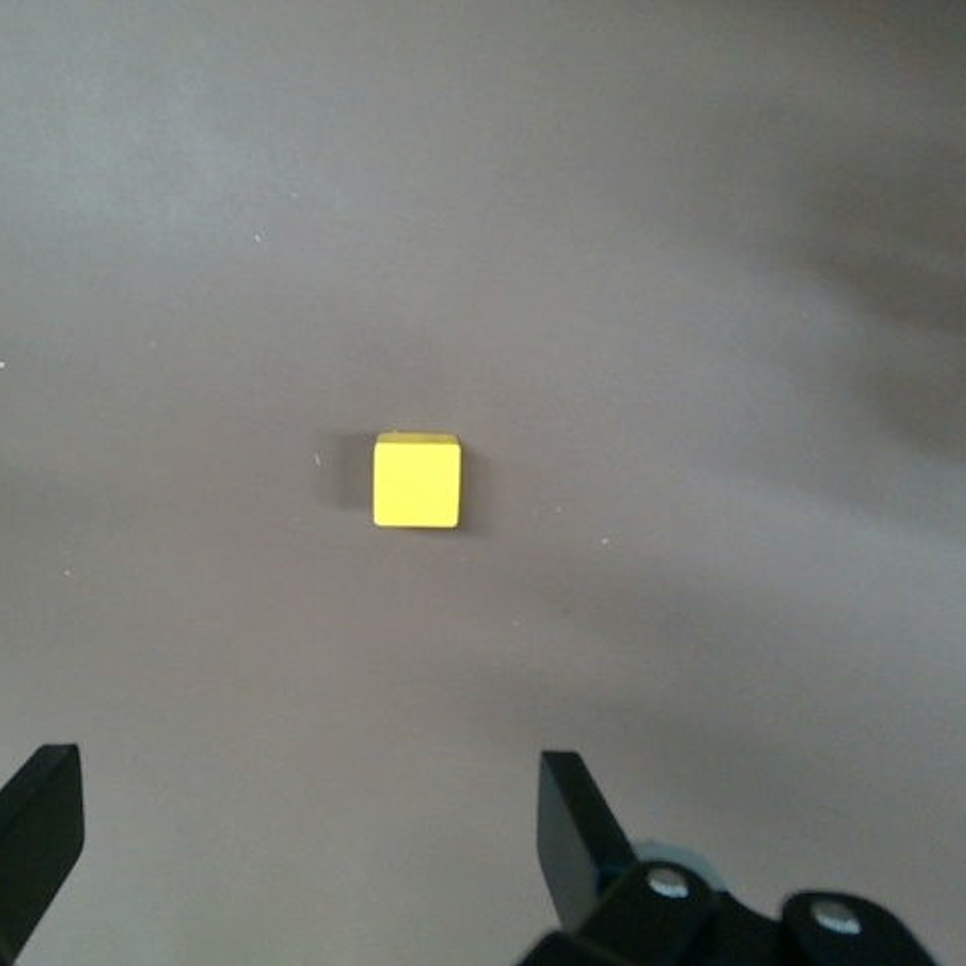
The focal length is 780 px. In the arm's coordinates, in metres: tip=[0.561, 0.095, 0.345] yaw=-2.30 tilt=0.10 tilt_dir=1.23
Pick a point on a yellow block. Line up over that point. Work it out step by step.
Yellow block: at (415, 463)
Where the gripper would land: (395, 506)
Error right in the image ≈ 0.012 m
Error up in the image ≈ 0.026 m
Image right, in the arm's axes = (cos(yaw), sin(yaw)) = (cos(-2.30), sin(-2.30)) = (-0.666, -0.746)
Image up, in the arm's axes = (-sin(yaw), cos(yaw)) = (0.746, -0.666)
Move = error right · image right + error up · image up = 0.012 · (-0.666, -0.746) + 0.026 · (0.746, -0.666) = (0.011, -0.026) m
Goal = tip + move = (0.561, 0.095) + (0.011, -0.026) = (0.572, 0.069) m
Length of the move = √(0.011² + (-0.026)²) = 0.028 m
Lined up already (within 0.02 m)? 0.028 ≥ 0.02, so no
